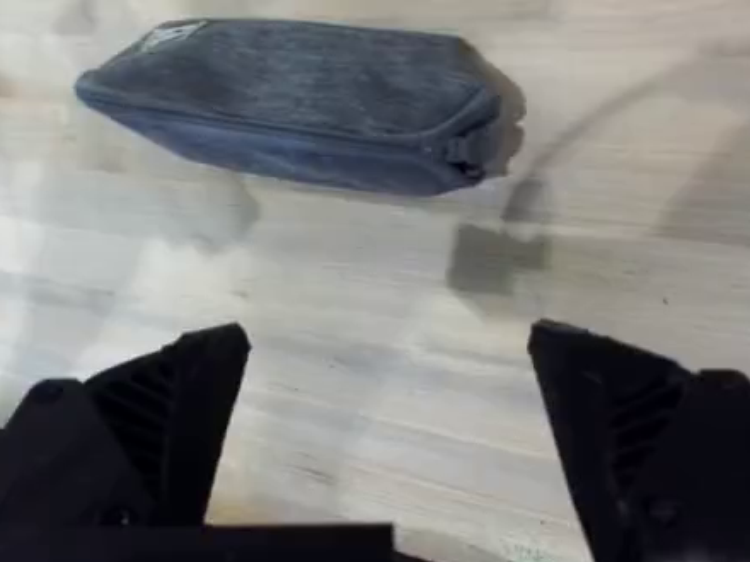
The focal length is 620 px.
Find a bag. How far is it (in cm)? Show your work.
Pixel: (329, 104)
Opposite edges: (77, 82), (497, 121)
Size in the image = √((497 − 77)² + (121 − 82)²) = 422 px
Physical size ≈ 21.9 cm
Depth = focal length × physical size / size in the image = 620 × 21.9 / 422 = 32.2 cm
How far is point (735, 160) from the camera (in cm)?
31.3
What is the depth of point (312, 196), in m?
0.399
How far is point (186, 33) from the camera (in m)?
0.328
